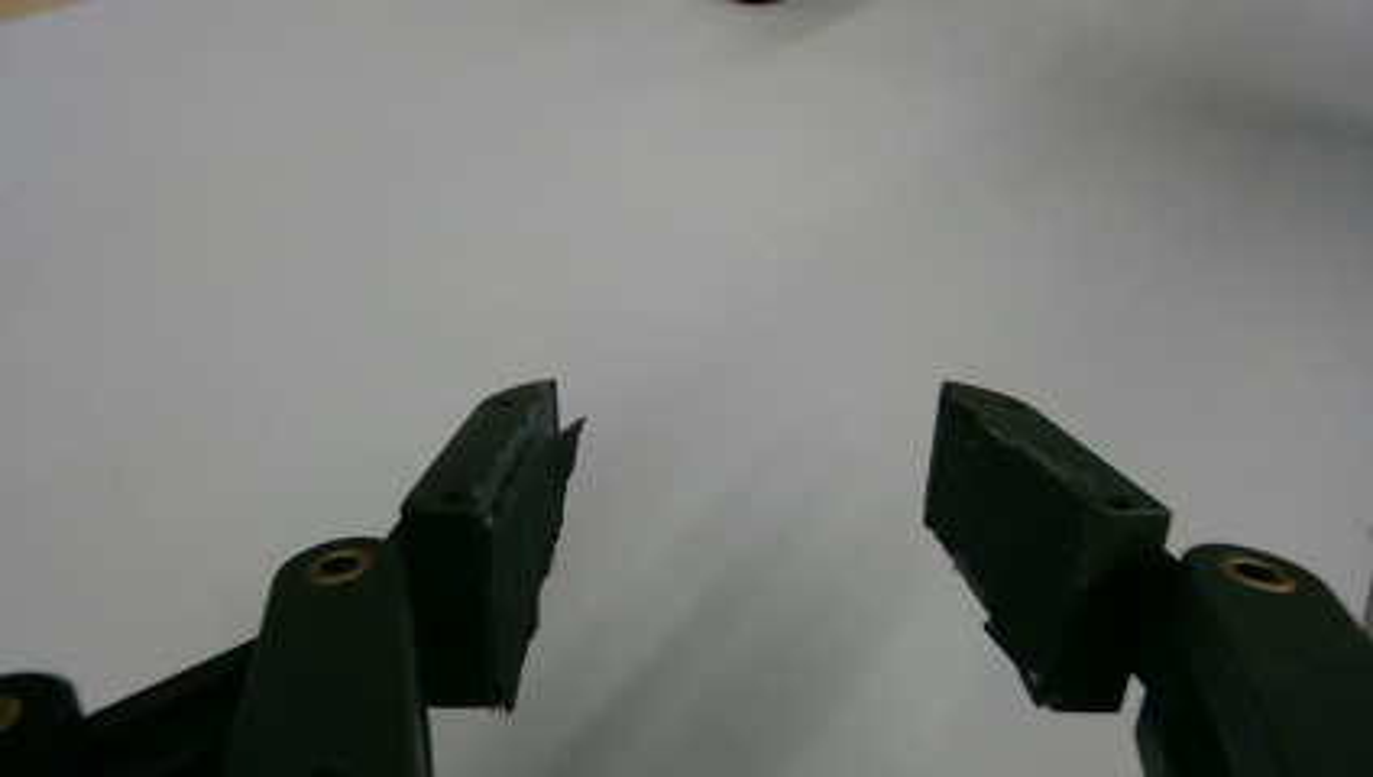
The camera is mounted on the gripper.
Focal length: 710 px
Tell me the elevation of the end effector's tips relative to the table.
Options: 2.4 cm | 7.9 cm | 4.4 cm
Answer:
7.9 cm
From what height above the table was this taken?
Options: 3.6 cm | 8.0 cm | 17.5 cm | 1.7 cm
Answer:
17.5 cm
